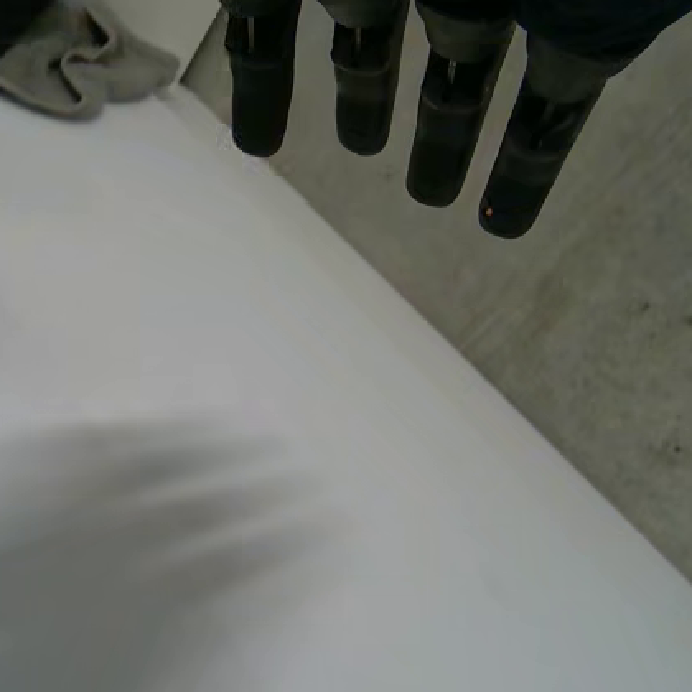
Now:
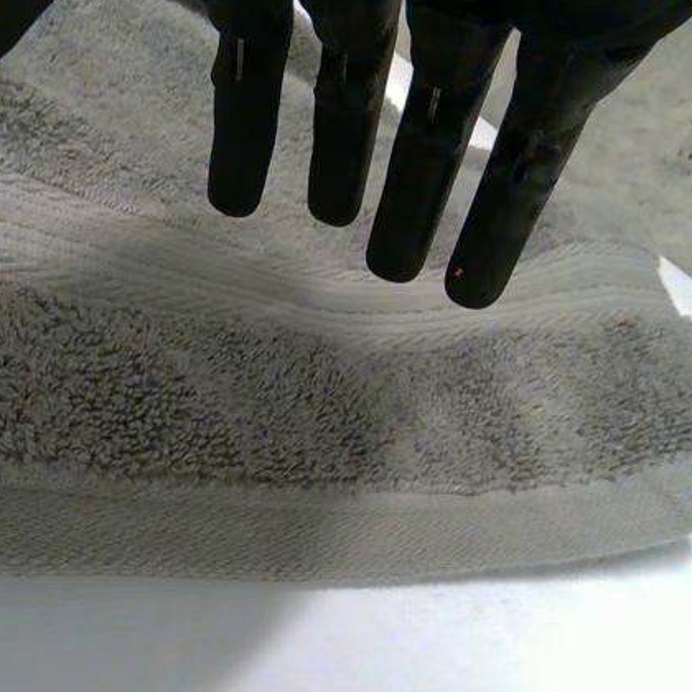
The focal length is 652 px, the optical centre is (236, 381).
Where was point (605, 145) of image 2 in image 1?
[594, 421]
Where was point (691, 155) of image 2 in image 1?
[676, 448]
